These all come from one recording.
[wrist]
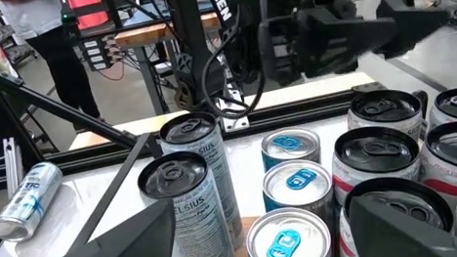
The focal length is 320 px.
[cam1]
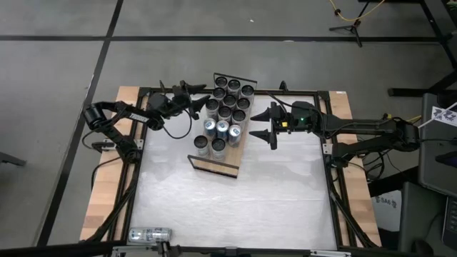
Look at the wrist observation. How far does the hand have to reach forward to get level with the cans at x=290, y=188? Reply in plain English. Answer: Roughly 12.2 centimetres.
